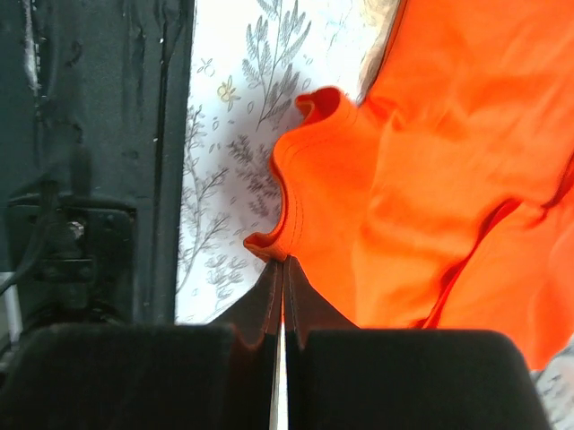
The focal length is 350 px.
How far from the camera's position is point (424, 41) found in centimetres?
21.5

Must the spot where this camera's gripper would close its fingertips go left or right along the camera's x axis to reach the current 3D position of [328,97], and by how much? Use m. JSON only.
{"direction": "right", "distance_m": 0.025}

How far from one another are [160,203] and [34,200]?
0.070 m

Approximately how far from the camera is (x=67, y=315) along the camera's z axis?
222mm

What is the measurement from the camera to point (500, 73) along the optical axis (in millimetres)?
241

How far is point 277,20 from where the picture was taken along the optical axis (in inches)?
7.67

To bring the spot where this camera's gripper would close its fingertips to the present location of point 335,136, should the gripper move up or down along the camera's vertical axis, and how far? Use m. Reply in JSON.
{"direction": "up", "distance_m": 0.067}

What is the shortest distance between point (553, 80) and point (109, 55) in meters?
0.297

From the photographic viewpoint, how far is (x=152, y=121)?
205 mm

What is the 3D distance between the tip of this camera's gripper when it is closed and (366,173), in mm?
107

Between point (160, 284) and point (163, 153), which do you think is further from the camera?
point (160, 284)

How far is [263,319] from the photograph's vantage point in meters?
0.083

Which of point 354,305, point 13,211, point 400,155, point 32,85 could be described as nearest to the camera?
point 32,85

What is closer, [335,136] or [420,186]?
[335,136]

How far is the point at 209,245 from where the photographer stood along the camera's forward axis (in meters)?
0.244

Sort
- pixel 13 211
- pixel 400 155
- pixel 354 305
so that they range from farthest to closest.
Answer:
pixel 354 305, pixel 400 155, pixel 13 211

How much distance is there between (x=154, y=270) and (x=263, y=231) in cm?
8.0

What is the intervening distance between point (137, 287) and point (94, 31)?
158 mm

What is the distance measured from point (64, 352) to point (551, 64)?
32.4 cm

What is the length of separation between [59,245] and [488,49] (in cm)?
30.4

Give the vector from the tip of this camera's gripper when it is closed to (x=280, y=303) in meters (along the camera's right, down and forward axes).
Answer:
(-0.001, 0.004, -0.053)

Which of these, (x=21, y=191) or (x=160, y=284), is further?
(x=160, y=284)

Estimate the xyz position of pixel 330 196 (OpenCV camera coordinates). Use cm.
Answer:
(2.7, -1.4, 21.9)

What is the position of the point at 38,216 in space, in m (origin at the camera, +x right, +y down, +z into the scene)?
(-0.149, -0.002, 0.208)

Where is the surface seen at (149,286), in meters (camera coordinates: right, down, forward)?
(-0.098, 0.048, 0.250)

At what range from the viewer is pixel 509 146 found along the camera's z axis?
10.51 inches

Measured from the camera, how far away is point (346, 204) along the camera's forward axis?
23.2cm
